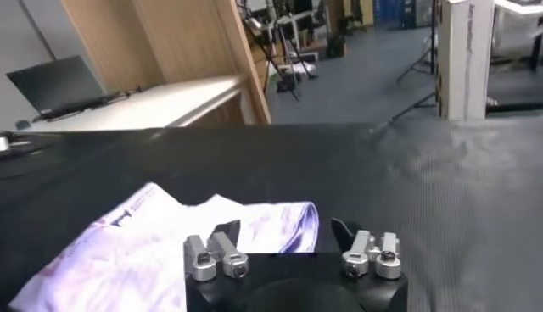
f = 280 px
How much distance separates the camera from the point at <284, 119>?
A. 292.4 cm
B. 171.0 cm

A.

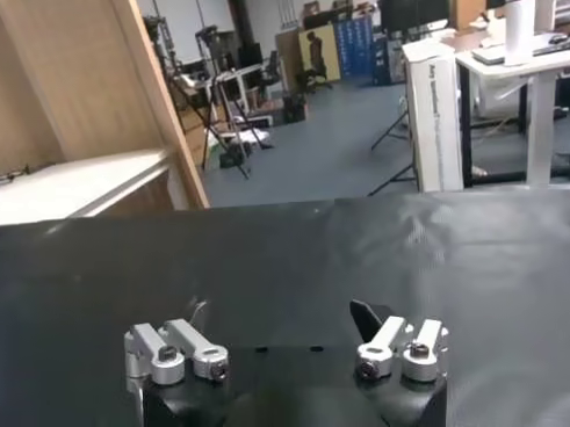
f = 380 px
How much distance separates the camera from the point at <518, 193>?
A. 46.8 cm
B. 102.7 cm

A.

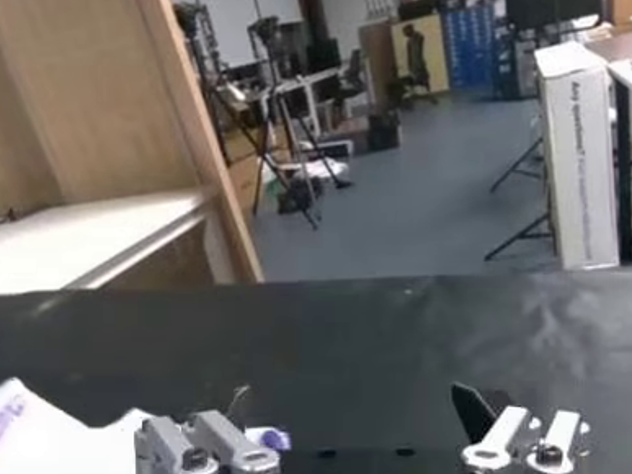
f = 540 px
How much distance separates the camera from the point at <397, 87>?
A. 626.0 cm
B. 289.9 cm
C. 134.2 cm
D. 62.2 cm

A.

